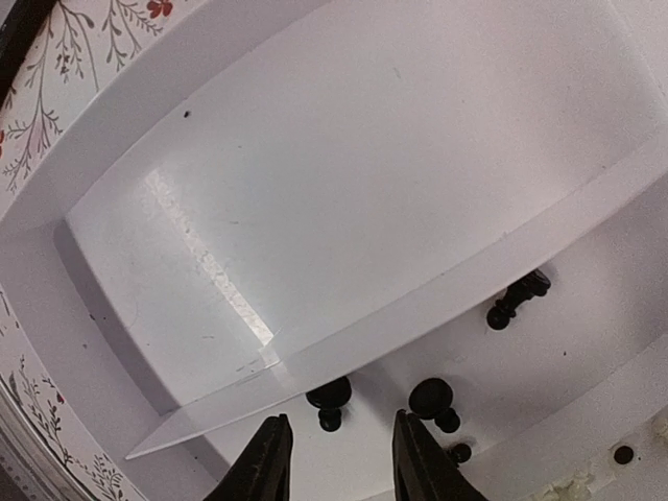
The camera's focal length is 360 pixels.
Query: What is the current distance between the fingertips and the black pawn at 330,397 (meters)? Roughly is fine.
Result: 0.02 m
